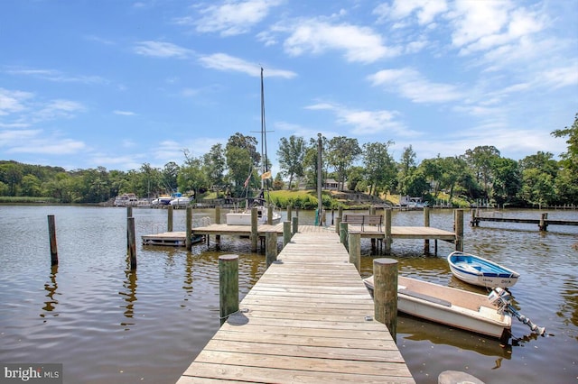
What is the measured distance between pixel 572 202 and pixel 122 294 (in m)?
89.0

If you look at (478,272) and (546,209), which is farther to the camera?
(546,209)

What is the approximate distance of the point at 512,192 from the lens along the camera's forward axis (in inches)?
3147

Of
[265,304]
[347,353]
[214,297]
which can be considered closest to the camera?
[347,353]

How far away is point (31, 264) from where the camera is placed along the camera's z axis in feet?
52.5

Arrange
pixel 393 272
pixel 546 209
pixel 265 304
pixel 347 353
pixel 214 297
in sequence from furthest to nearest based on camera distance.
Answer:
pixel 546 209 > pixel 214 297 > pixel 265 304 > pixel 393 272 > pixel 347 353

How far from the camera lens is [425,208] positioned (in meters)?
20.7

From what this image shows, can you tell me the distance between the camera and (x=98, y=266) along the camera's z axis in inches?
619

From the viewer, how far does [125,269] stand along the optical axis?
15086 mm

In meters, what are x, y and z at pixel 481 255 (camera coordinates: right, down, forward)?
(10.47, 3.46, 18.56)

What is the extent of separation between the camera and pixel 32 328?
839cm

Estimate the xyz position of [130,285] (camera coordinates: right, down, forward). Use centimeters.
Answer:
(-575, 339, 1241)

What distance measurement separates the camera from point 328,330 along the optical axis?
511cm

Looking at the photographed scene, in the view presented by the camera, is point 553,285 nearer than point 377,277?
No

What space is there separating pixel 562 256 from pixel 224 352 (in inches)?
801

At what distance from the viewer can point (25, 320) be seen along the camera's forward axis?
8.91 m

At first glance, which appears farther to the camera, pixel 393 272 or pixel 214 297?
pixel 214 297

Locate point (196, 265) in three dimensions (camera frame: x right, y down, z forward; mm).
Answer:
(-4268, 3394, 15766)

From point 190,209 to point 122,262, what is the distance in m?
4.09

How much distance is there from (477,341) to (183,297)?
8176mm

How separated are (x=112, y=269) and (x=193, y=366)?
12.9 meters

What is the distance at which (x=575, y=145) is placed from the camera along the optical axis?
30062 millimetres

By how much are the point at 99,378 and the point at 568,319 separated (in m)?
11.0
